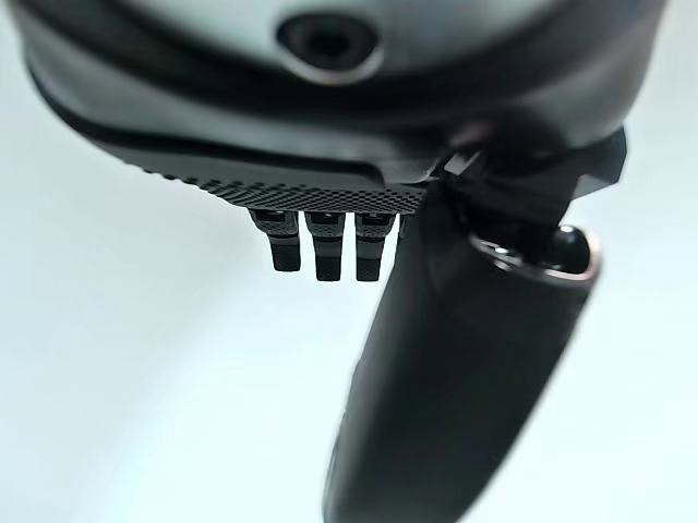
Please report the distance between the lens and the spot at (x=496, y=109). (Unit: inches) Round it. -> 2 inches
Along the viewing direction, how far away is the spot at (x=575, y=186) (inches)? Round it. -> 2 inches
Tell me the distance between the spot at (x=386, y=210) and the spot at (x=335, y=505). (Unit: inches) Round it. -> 4 inches
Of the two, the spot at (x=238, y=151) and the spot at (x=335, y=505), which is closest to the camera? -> The spot at (x=238, y=151)
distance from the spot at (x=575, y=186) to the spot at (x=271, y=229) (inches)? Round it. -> 4 inches
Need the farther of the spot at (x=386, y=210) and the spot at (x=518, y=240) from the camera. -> The spot at (x=386, y=210)
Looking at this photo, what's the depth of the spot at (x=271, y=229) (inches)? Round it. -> 5 inches
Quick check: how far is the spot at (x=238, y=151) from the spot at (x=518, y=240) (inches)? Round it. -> 2 inches
